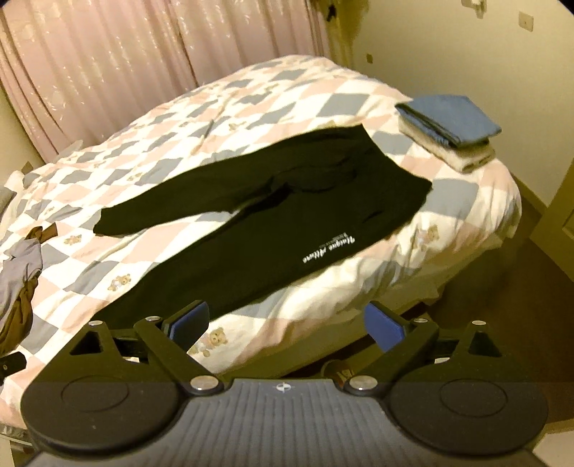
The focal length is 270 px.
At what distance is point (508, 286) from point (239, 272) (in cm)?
116.0

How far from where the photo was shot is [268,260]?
0.50m

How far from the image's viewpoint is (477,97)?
1.16 meters

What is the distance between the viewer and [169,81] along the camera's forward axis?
1.61 m

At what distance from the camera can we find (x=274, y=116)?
0.91 metres

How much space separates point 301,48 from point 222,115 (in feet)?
4.58

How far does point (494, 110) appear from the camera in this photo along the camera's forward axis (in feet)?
3.55

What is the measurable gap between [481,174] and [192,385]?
2.523ft

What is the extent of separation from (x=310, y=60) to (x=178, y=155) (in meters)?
0.96

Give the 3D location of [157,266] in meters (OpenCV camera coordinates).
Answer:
(-0.287, 0.049, 0.552)

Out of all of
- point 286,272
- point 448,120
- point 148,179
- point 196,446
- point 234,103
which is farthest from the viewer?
point 234,103

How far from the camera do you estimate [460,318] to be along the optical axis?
87.3 centimetres

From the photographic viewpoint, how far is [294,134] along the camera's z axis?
0.81 metres

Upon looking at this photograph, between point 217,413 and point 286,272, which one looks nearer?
point 217,413

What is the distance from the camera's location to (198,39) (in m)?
1.45

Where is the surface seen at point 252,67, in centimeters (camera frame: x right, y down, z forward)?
(-20.0, -106.3, 135.4)

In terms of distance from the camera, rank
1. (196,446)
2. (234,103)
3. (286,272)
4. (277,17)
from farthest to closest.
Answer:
(277,17) > (234,103) > (286,272) > (196,446)

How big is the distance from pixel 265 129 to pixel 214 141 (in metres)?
0.19

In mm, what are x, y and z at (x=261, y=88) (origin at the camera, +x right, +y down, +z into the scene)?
(-116, -745, 1130)

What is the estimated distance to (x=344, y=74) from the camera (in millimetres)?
978

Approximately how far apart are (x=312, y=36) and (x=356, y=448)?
95.31 inches

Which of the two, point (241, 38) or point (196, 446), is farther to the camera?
point (241, 38)

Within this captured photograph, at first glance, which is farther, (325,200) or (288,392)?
(325,200)
